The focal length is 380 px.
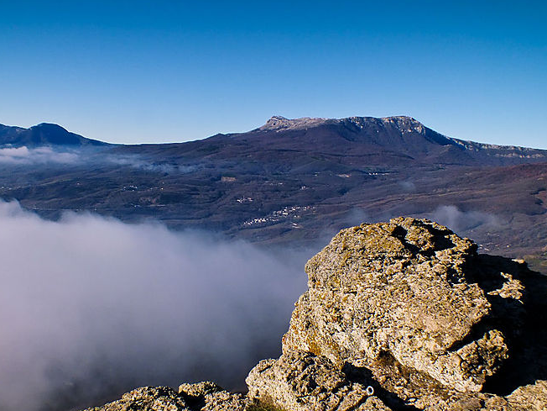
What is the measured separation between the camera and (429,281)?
16.5 metres

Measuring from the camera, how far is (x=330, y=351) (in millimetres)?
18229

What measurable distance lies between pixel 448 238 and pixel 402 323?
671 centimetres

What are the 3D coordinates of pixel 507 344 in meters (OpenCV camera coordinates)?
(7.98, 4.81, 14.02)

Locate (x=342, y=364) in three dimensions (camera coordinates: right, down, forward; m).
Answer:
(2.91, 6.90, 16.78)

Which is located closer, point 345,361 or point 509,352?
point 509,352

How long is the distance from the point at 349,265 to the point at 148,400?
438 inches

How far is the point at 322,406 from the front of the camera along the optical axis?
14.6 meters

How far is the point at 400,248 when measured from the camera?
61.1ft

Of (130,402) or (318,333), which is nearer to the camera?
(130,402)

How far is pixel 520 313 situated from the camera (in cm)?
1607

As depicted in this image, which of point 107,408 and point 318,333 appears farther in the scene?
point 318,333

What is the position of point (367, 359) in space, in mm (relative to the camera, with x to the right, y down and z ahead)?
(3986, 6674, 16873)

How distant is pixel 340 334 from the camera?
18.1 metres

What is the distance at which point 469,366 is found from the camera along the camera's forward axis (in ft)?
44.8

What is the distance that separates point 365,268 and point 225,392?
8735 mm

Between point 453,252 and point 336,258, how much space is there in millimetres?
5371

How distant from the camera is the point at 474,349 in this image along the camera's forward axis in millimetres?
13780

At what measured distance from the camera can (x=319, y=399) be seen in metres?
14.8

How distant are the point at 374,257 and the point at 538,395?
7691 millimetres

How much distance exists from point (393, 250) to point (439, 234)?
3654 mm
